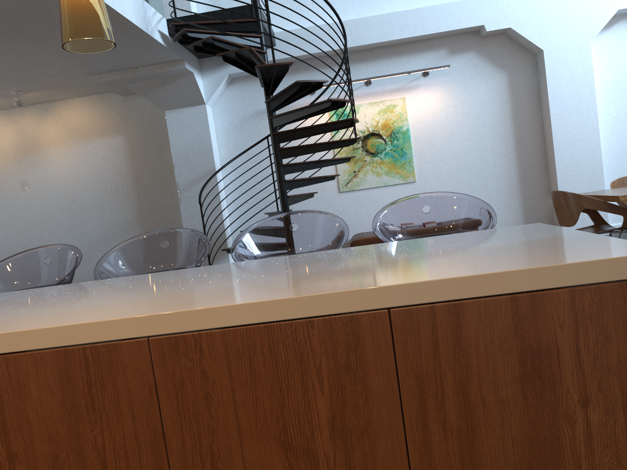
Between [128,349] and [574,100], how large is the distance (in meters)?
7.36

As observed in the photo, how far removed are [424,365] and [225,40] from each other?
508 cm

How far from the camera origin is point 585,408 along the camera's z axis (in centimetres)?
119

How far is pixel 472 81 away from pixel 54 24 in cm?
526

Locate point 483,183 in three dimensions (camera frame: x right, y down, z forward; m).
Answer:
(2.40, -0.72, 7.66)

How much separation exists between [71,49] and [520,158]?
701 centimetres

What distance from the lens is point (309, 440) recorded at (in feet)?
4.11

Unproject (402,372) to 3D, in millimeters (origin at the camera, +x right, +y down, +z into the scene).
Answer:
(200, 308, 1218)

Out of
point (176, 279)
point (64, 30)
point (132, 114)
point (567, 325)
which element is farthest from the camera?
point (132, 114)

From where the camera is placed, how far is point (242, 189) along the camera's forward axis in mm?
7967

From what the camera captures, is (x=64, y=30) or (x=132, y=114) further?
(x=132, y=114)

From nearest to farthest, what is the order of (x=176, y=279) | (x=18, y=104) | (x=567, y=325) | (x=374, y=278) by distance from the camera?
(x=567, y=325) → (x=374, y=278) → (x=176, y=279) → (x=18, y=104)

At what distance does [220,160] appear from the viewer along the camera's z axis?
7958 mm

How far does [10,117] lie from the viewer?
26.8 feet

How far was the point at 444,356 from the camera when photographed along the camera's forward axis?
1.21m

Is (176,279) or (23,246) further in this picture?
(23,246)

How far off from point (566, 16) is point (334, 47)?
305 centimetres

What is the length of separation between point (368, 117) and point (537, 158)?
2.42 meters

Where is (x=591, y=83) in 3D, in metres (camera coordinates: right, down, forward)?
(3.66, -1.99, 7.14)

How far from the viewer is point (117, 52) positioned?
6.17 metres

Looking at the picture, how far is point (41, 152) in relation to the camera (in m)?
8.18

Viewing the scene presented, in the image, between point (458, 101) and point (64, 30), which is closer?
point (64, 30)

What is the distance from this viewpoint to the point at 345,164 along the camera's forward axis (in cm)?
780
